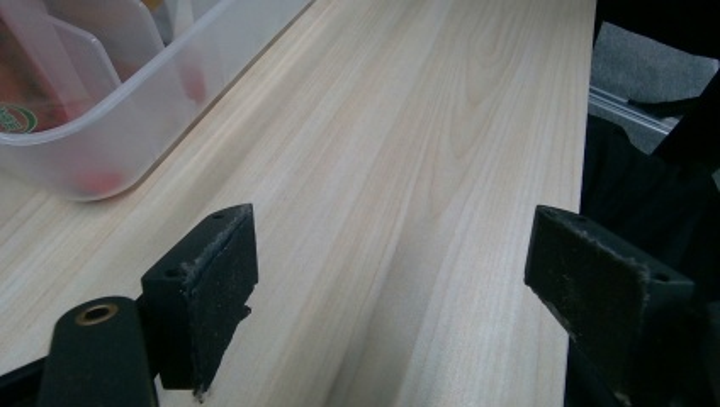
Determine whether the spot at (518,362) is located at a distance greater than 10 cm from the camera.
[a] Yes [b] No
a
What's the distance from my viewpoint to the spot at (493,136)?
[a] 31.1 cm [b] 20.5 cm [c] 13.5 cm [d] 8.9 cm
b
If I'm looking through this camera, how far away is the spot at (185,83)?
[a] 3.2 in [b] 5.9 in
b
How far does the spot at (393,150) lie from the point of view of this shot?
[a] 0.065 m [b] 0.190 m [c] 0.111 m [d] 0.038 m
b
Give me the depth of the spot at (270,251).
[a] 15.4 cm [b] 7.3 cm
a
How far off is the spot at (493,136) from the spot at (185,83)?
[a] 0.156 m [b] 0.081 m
a
